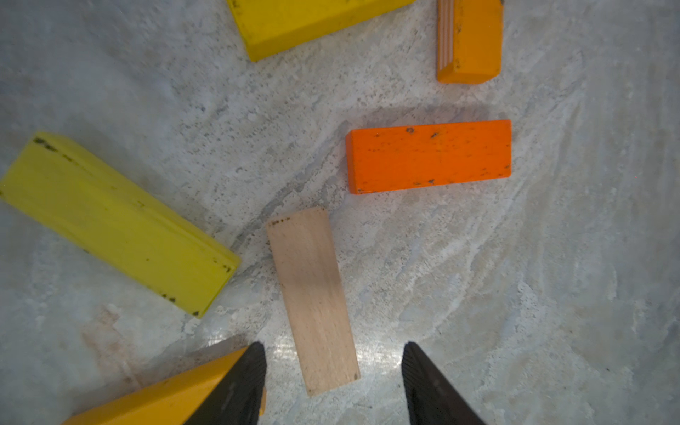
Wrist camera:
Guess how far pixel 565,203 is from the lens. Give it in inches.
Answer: 6.1
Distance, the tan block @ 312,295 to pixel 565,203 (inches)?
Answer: 6.8
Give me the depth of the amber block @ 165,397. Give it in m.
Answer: 0.110
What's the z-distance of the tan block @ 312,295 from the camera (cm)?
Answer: 11.8
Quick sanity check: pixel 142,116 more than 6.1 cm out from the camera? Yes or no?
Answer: yes
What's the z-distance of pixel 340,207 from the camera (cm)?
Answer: 12.9
